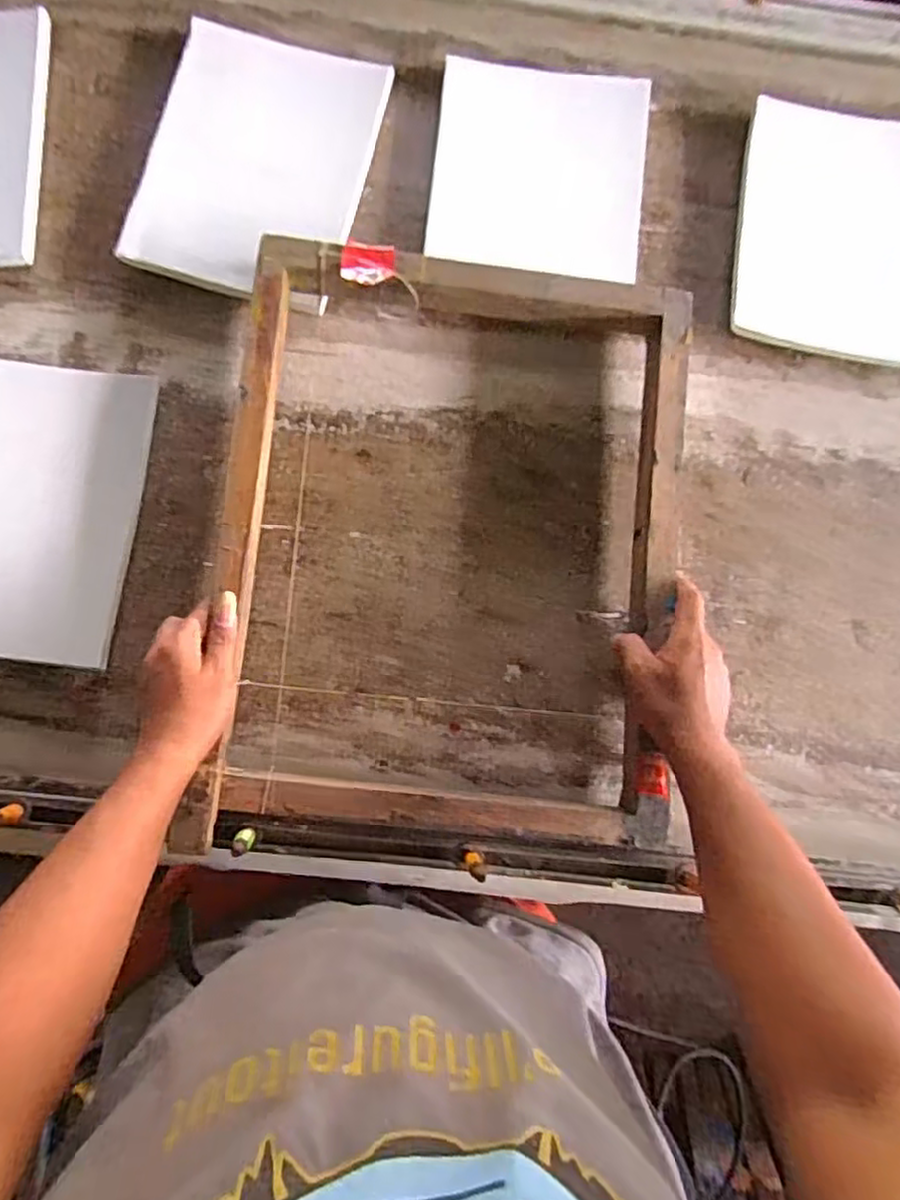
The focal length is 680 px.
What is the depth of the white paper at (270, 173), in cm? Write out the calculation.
Edge pixels: (290, 44), (216, 291)
Real size ≈ 25.5 cm
Size in pixels = √((290 - 216)² + (291 - 44)²) = 258 px
Depth = focal length · real size / size in pixels = 680 · 25.5 / 258 = 67.2 cm
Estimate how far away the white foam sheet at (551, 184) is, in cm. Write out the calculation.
Edge pixels: (433, 158), (643, 184)
Real size ≈ 21.4 cm
Size in pixels = √((643 - 433)² + (184 - 158)²) = 212 px
Depth = focal length · real size / size in pixels = 680 · 21.4 / 212 = 68.6 cm
